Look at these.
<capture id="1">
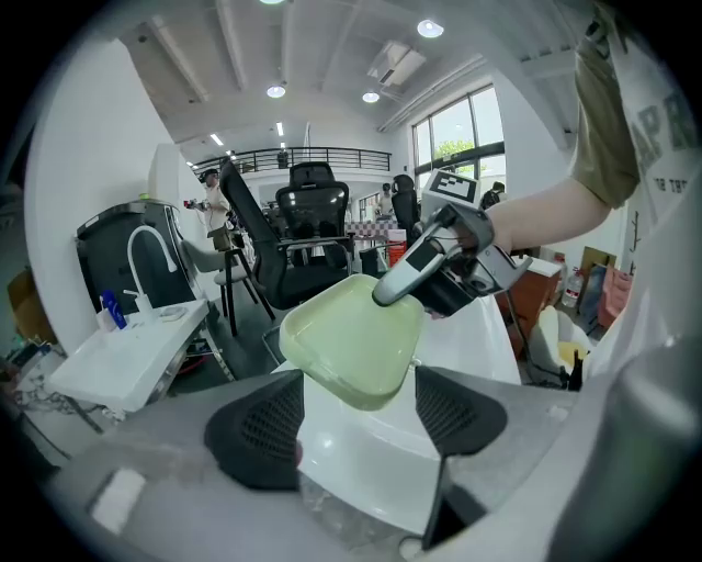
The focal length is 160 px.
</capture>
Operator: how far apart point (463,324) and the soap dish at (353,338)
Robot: Roughly 0.371 meters.
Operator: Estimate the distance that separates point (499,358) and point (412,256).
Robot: Roughly 0.309 meters.
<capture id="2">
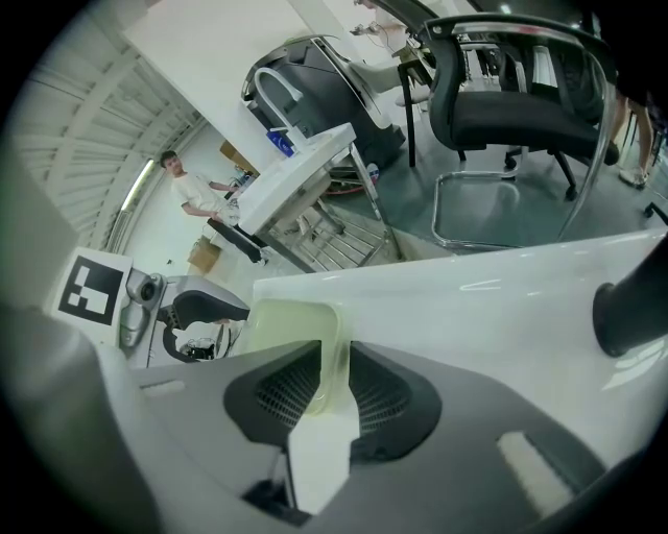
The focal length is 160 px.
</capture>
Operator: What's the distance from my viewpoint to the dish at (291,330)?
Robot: Roughly 0.138 meters.
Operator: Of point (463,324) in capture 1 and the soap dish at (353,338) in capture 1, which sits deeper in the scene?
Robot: Point (463,324) in capture 1.
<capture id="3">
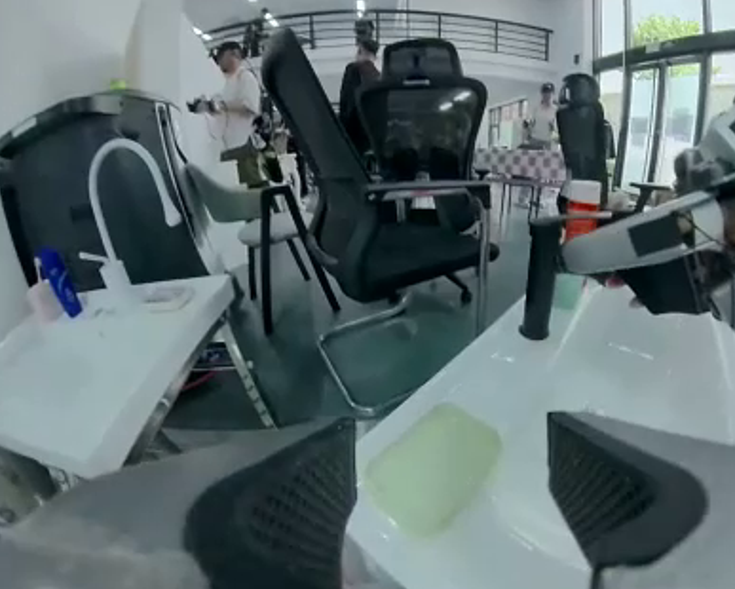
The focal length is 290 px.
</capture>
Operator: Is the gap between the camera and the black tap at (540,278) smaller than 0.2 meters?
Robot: No.
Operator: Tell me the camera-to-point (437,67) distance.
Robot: Roughly 0.850 meters.
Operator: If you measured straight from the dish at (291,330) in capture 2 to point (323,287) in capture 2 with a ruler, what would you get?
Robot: Roughly 0.050 meters.
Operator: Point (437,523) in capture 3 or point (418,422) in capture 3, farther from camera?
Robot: Point (418,422) in capture 3.
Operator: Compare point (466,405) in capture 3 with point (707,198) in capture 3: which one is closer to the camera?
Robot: Point (707,198) in capture 3.
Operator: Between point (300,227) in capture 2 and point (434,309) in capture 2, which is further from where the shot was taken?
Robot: Point (300,227) in capture 2.
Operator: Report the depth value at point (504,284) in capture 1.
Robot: Roughly 0.138 meters.
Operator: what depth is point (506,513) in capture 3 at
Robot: Roughly 0.188 meters.
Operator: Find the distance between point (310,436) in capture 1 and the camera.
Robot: Roughly 0.166 meters.
